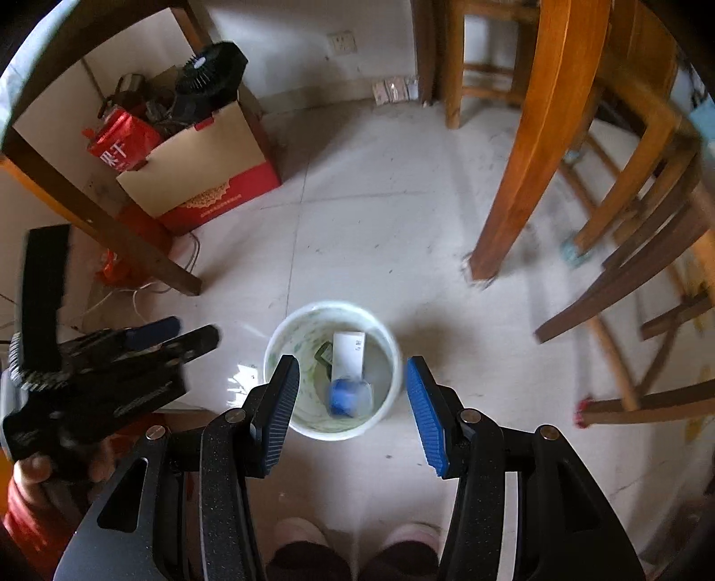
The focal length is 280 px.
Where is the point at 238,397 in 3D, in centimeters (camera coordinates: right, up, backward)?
(-23.1, -21.3, -51.4)

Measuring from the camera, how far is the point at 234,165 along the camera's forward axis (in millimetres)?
571

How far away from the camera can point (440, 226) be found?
571 mm

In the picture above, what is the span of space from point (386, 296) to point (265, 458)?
0.481 meters

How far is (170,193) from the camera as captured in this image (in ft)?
1.836

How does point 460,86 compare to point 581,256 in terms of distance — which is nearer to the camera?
point 581,256

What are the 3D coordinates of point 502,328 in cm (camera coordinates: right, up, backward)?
(29.7, -6.4, -47.3)

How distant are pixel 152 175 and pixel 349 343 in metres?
0.598

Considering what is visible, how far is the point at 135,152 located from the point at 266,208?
1.259 feet

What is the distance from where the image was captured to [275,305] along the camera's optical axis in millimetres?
571

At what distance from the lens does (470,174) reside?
61.0 centimetres

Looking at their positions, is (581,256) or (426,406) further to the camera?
(581,256)

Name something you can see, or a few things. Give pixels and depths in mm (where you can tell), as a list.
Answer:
- bucket (389, 357)
- pale tiled floor (357, 201): 630 mm
- wall socket (342, 42)

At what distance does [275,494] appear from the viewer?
0.431 metres

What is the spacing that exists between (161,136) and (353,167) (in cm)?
49.6

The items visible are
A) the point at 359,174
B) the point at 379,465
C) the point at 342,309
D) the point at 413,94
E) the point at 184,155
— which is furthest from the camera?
the point at 413,94

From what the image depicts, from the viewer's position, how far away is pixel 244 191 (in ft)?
2.176

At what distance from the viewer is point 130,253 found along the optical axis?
41.0cm
